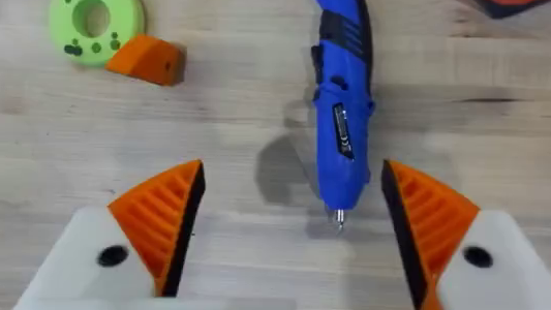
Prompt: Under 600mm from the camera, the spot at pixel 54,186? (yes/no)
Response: Yes

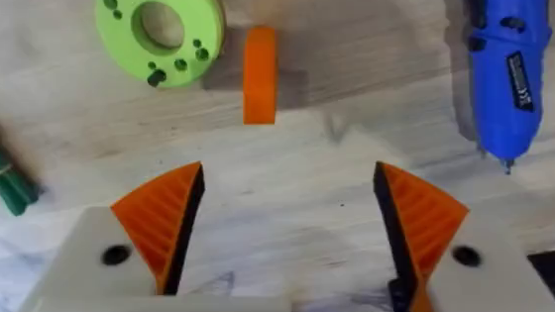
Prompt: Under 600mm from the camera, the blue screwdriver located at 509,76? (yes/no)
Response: Yes

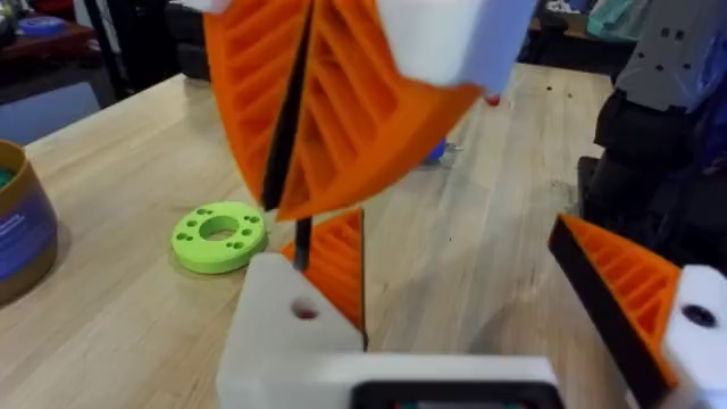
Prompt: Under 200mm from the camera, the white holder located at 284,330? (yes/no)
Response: Yes

